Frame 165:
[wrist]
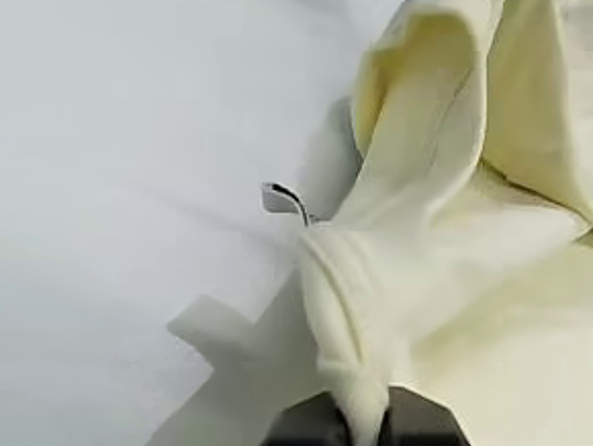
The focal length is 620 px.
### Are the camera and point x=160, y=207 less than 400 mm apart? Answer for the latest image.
yes

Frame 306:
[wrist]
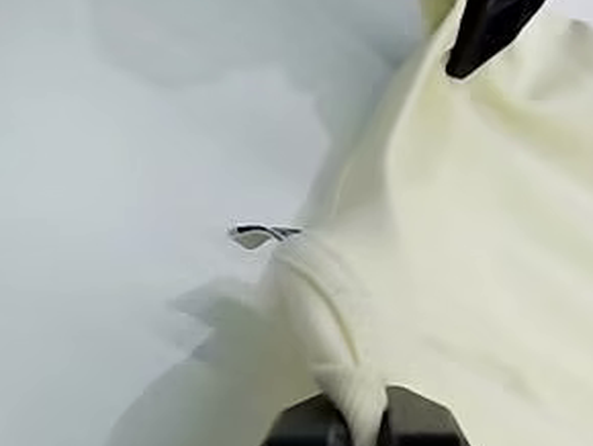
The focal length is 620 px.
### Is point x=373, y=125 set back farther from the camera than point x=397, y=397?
yes

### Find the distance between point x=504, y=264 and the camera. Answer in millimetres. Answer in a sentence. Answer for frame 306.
That's 171 mm.

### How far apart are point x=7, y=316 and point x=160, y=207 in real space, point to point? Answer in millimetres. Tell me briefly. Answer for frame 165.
~46 mm

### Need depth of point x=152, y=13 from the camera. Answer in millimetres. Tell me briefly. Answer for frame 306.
Estimated at 187 mm.

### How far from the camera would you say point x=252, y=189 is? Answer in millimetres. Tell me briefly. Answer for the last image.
Close to 168 mm.

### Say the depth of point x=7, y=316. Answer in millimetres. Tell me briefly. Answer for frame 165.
Estimated at 134 mm.

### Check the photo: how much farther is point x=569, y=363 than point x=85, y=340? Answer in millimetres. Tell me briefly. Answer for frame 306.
26 mm more distance.

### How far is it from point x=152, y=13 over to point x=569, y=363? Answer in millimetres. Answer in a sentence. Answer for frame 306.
That's roughly 146 mm.

